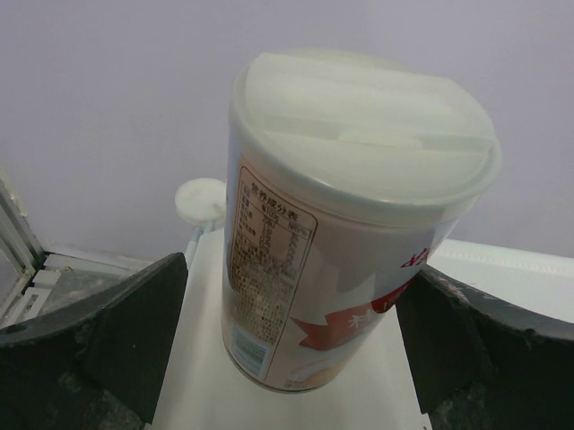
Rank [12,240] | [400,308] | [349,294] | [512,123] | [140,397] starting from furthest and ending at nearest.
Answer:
[12,240], [512,123], [400,308], [140,397], [349,294]

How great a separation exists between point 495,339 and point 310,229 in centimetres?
4.5

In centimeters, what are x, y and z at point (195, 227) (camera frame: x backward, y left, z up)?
(-20.0, 5.5, -0.7)

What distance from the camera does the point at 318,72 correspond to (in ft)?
0.28

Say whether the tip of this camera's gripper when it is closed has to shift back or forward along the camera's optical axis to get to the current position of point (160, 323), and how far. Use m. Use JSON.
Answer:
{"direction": "back", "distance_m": 0.031}

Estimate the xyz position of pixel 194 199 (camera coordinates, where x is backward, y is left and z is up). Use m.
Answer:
(-0.206, 0.058, 0.009)

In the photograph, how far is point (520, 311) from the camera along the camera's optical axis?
0.09 metres

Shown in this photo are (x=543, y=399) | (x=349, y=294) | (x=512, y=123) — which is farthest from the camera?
(x=512, y=123)

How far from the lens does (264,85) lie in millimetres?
79

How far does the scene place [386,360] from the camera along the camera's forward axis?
0.543 feet

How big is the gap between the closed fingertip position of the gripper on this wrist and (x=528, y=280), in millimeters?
160

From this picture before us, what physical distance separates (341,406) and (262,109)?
0.431 feet

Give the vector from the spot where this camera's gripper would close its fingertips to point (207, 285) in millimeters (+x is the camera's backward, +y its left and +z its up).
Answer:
(-22, 39, -16)

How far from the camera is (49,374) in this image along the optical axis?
65mm

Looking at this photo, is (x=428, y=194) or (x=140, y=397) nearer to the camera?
(x=428, y=194)

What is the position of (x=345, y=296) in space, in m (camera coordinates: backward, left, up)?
(-0.084, -0.013, -0.020)

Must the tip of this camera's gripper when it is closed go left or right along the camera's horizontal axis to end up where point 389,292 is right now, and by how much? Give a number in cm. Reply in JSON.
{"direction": "right", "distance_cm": 2.7}

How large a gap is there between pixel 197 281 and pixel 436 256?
14.0 centimetres

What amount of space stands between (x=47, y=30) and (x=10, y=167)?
19.7 centimetres

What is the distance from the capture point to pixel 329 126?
0.236 feet

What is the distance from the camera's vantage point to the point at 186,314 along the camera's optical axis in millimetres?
160

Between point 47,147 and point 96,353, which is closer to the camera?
point 96,353

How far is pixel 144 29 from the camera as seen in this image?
285mm

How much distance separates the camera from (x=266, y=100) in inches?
2.96

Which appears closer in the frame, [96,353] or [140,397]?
[96,353]

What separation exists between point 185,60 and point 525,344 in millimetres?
315

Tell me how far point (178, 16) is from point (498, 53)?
25.6 centimetres
